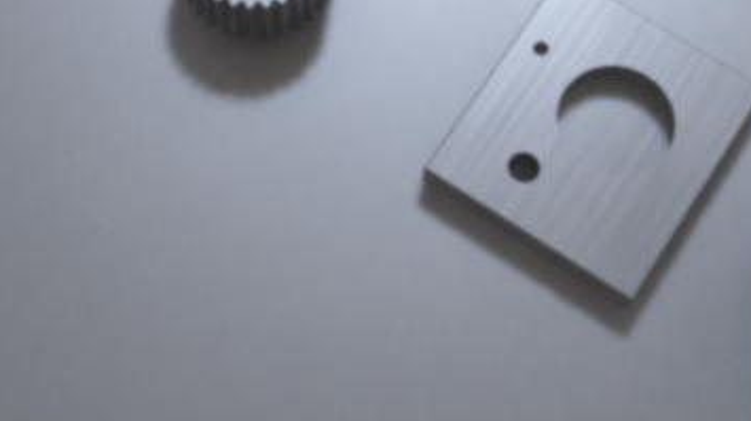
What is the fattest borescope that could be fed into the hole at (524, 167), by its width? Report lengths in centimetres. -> Around 0.9 centimetres
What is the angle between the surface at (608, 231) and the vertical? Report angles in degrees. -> Around 90 deg
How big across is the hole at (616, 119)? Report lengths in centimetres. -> Around 3.2 centimetres
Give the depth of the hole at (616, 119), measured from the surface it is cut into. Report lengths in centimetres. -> Around 0.8 centimetres
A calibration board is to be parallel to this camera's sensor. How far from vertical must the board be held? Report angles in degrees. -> Around 71 deg
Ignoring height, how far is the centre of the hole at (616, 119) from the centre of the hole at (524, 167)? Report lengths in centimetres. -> Around 2.8 centimetres
